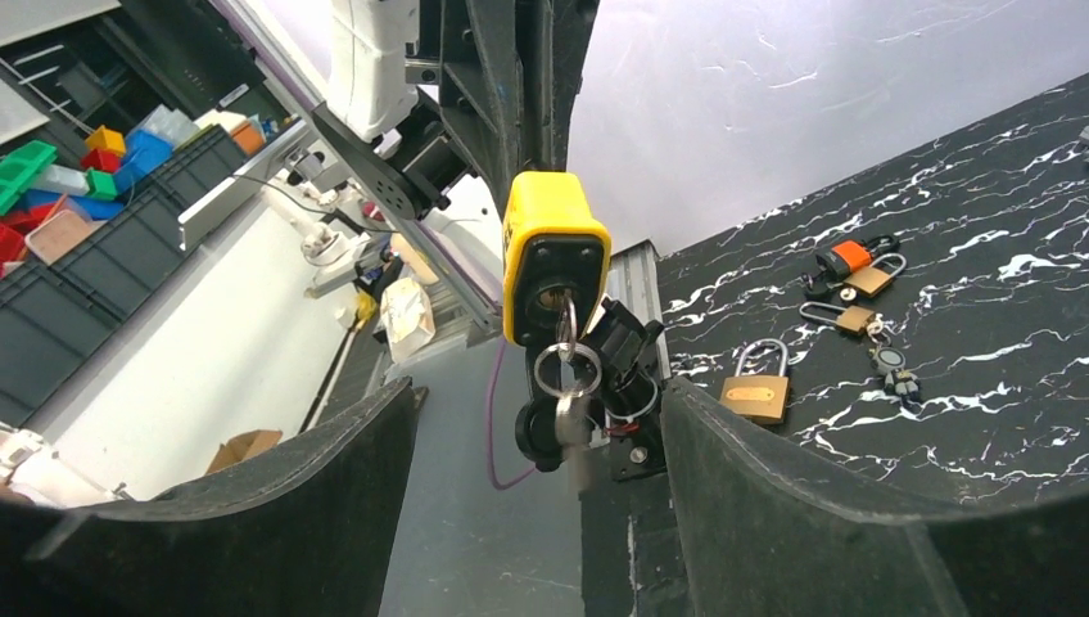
which one is more distant the yellow lock at (557, 243) or the brass padlock at (754, 392) The brass padlock.
So how long's the yellow lock at (557, 243)? Roughly is fine. 48 mm.
How wide must the gripper open to fit around the yellow lock at (557, 243)? Roughly is fine. 30 mm.
